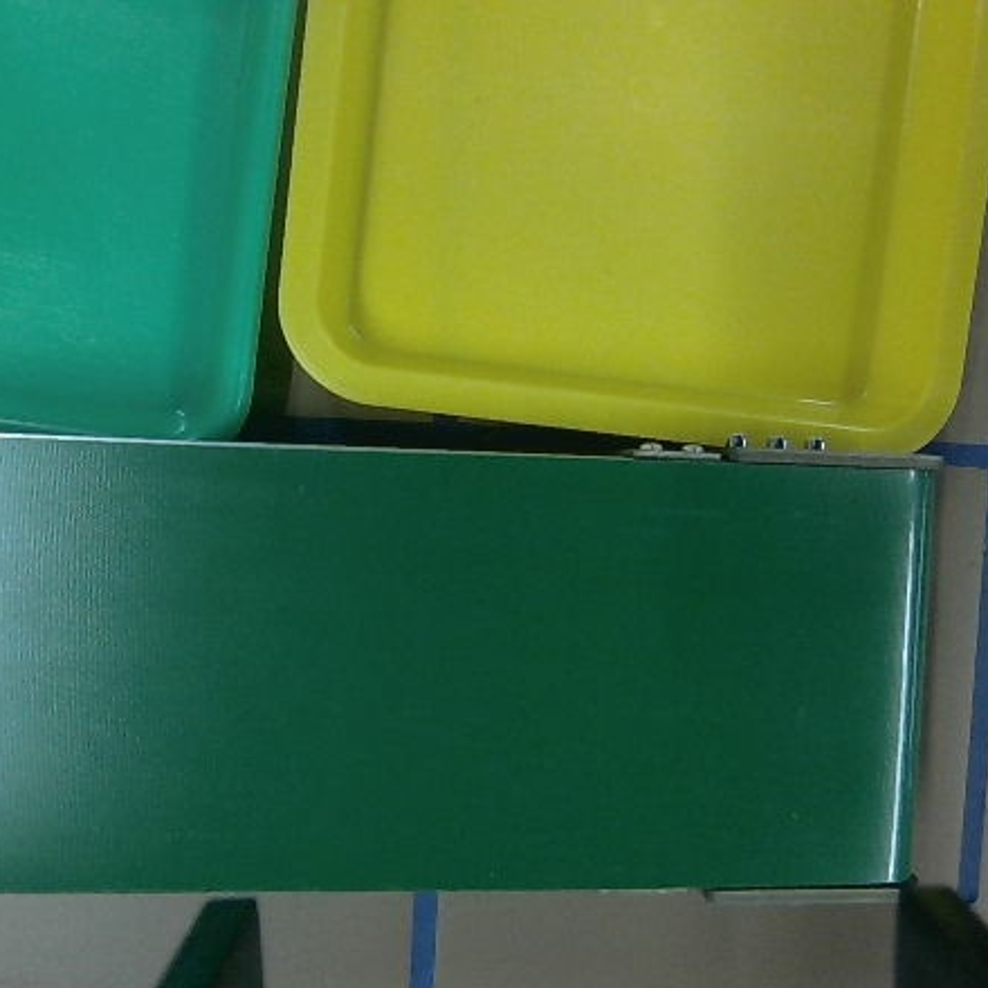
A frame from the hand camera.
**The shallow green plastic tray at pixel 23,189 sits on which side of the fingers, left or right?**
left

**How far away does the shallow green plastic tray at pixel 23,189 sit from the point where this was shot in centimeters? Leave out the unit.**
38.9

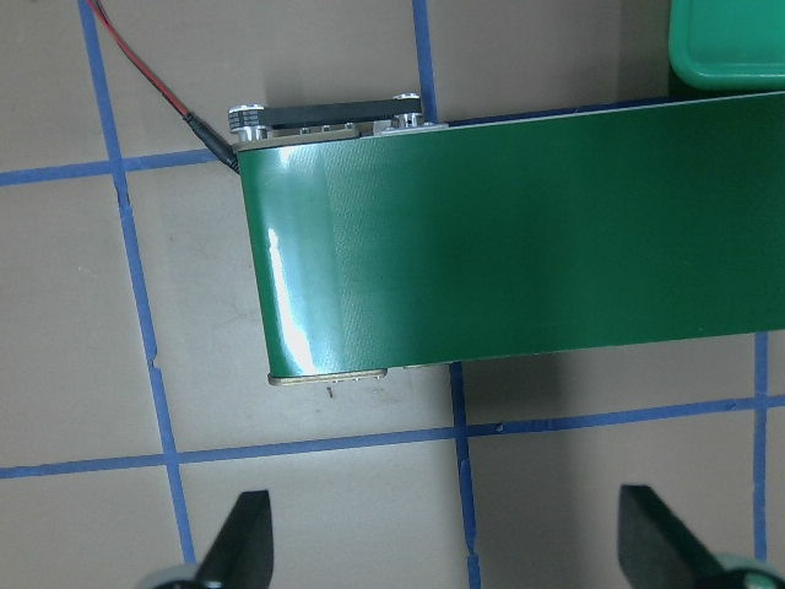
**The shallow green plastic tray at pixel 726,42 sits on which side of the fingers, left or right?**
right

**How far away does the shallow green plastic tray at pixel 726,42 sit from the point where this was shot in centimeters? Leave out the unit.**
40.3

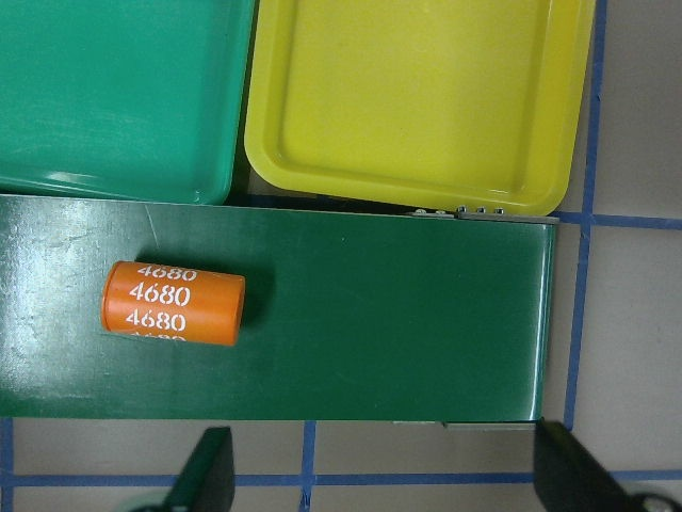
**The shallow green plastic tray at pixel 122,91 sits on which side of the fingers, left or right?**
left

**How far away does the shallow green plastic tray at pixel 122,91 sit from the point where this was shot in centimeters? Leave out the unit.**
38.7

